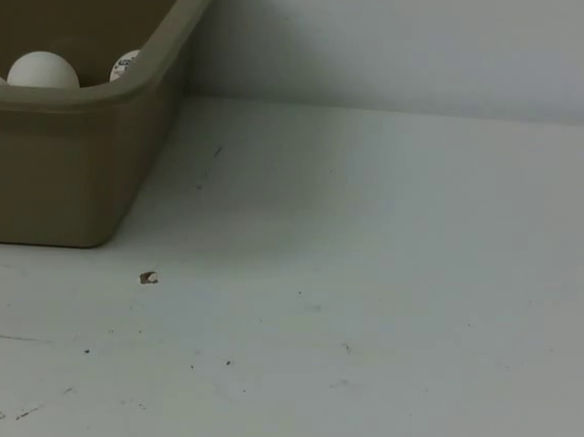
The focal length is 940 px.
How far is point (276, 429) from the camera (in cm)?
35.3
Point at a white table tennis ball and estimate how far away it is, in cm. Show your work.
Pixel: (39, 70)
Opposite edges: (10, 67), (75, 71)
Span in pixels = sqrt((75 - 10)^2 + (71 - 67)^2) = 65 px
True span ≈ 3.5 cm
Distance = focal length * true span / span in pixels = 940 * 3.5 / 65 = 50.6 cm
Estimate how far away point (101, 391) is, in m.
0.369
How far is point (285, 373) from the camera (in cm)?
38.0
